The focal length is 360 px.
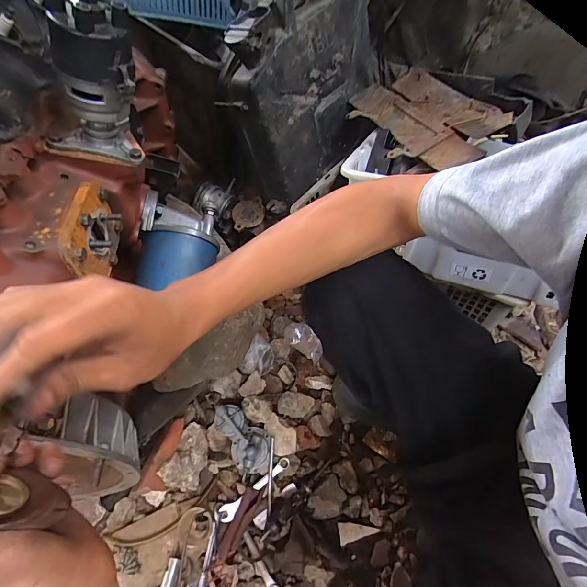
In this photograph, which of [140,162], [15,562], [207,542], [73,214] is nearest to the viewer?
[15,562]

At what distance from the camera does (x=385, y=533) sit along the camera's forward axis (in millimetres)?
592

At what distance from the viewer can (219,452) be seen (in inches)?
26.13

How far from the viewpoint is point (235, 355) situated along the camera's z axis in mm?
592

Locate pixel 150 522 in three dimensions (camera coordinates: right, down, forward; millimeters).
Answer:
(-238, 381, 601)

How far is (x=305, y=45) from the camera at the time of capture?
1.962 ft

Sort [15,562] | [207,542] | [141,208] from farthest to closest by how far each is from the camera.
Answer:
[207,542] → [141,208] → [15,562]

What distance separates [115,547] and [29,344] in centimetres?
56.4

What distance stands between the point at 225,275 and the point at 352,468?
1.667 feet

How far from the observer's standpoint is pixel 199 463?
2.084 feet

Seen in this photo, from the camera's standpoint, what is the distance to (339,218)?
32.1 centimetres

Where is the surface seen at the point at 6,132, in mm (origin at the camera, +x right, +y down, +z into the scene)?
(-281, -158, 354)

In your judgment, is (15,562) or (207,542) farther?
(207,542)

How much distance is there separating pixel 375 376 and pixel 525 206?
21.5 centimetres

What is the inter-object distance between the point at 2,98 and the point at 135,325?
0.965 ft

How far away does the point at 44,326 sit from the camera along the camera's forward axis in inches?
7.41

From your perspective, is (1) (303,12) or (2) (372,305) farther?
(1) (303,12)

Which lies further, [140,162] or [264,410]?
[264,410]

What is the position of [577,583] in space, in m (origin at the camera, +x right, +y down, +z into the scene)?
(0.189, 0.193, 0.240)

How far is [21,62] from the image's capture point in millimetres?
396

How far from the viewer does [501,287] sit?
0.550 meters

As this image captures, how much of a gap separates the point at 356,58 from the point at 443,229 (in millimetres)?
517

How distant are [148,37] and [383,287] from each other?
737 millimetres
